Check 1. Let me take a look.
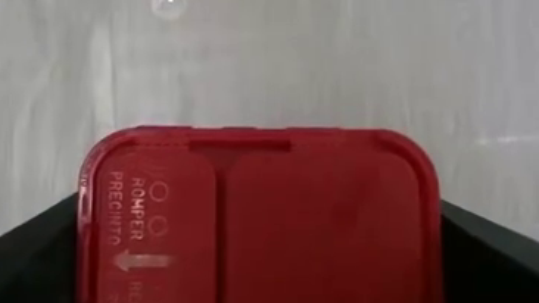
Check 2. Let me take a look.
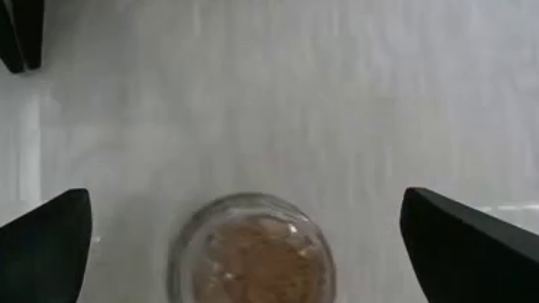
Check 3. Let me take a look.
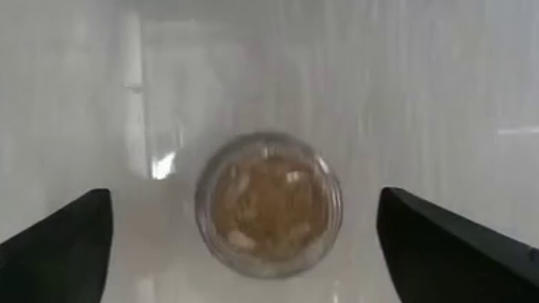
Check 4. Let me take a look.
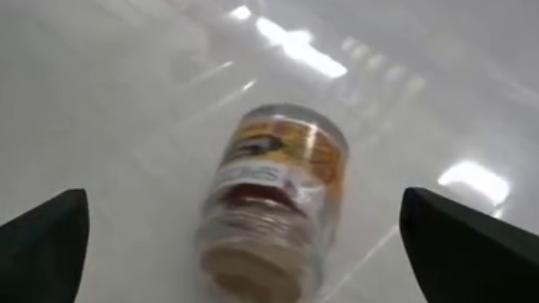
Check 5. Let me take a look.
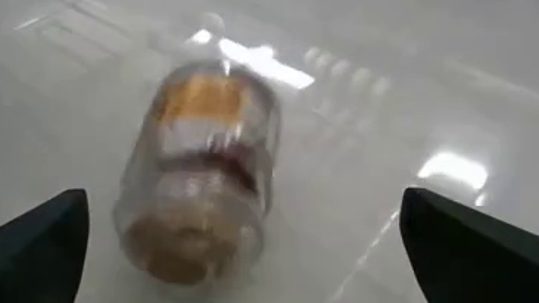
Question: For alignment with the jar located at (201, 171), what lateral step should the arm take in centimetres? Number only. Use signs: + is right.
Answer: -1.3

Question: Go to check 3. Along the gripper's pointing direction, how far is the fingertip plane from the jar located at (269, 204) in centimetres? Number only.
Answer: 0.8

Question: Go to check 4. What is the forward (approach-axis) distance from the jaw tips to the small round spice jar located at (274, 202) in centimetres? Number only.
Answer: 1.8

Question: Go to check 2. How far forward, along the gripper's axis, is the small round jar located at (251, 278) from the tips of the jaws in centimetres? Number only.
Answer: 3.7

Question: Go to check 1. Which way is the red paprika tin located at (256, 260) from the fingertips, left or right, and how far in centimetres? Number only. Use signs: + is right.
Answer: -0.3

